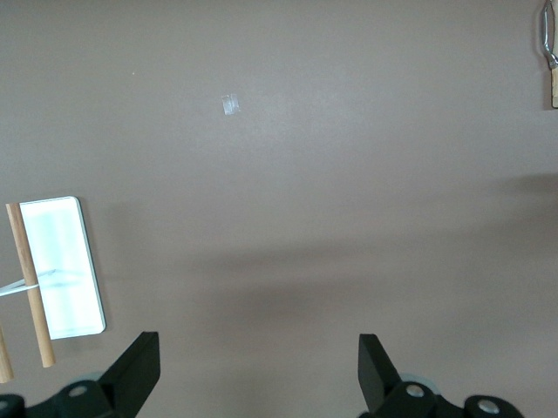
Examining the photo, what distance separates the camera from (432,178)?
55.0 centimetres

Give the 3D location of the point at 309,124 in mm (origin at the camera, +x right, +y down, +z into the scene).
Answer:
(44, -142, 541)

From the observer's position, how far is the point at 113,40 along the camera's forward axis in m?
0.527

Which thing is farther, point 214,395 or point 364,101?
point 214,395

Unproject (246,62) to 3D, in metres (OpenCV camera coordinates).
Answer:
(-0.056, -0.237, 0.530)

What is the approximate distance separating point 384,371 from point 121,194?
1.773ft

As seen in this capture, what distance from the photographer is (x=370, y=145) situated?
544 mm

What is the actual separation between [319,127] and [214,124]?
0.169m

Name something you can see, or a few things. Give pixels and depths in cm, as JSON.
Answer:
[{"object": "white tray", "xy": [61, 270], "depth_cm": 57.1}]

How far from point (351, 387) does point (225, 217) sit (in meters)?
0.377

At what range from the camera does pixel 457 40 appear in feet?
1.716

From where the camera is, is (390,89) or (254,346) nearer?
(390,89)

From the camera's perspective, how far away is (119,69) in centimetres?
53.2

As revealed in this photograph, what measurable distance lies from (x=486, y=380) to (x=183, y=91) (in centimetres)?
71.7

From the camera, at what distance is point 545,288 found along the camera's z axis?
22.51 inches

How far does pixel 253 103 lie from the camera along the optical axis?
0.538 m

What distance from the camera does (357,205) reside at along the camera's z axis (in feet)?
1.827

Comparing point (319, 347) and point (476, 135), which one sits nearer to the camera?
point (476, 135)
